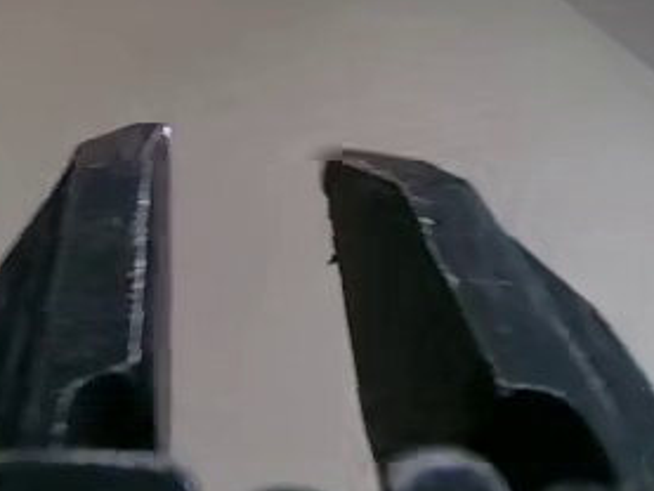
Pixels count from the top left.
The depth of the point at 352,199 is 3.8 in.
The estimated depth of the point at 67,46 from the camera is 9.6 in.
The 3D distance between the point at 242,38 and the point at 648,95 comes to 4.2 in.
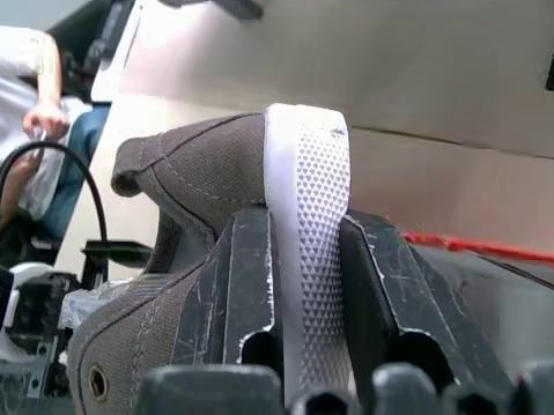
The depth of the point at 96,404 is 5.0 in.
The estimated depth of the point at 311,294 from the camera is 3.6 in.
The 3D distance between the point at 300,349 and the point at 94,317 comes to 2.9 in.
